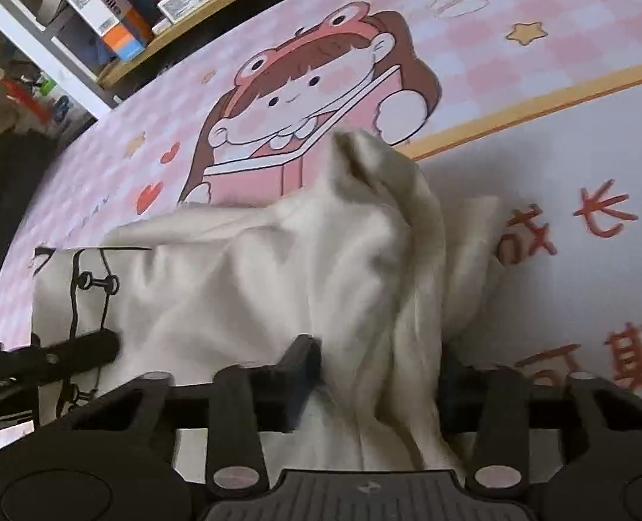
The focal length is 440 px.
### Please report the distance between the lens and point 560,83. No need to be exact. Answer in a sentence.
In camera coordinates, point 560,83 has a depth of 7 inches.

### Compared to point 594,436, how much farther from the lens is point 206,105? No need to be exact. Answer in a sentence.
Behind point 594,436, at a greater camera distance, sits point 206,105, by 13 inches.

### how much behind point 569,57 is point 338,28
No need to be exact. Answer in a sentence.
Point 338,28 is more remote from the camera than point 569,57 by 6 inches.

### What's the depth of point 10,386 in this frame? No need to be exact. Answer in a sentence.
From the lens, point 10,386 is about 7 inches away.

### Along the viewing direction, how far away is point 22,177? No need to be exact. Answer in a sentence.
The range from the camera to point 22,177 is 25 inches.

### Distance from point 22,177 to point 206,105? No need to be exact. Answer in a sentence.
A straight line from point 206,105 to point 22,177 would be 19 inches long.

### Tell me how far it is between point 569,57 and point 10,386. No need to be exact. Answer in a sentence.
The straight-line distance between point 569,57 and point 10,386 is 13 inches.

